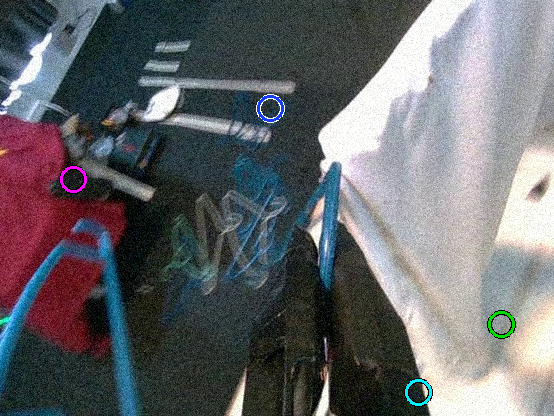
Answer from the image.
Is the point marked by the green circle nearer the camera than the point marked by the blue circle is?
Yep.
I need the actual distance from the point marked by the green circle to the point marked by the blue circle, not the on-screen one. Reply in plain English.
The segment joining the point marked by the green circle and the point marked by the blue circle has a length of 978 millimetres.
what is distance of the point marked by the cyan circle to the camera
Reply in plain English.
Measured from the camera, the point marked by the cyan circle is 61 millimetres away.
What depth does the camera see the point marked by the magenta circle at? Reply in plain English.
The estimated depth of the point marked by the magenta circle from the camera is 1033 millimetres.
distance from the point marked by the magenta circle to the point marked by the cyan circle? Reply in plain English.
The vector from the point marked by the magenta circle to the point marked by the cyan circle has a length of 1169 millimetres.
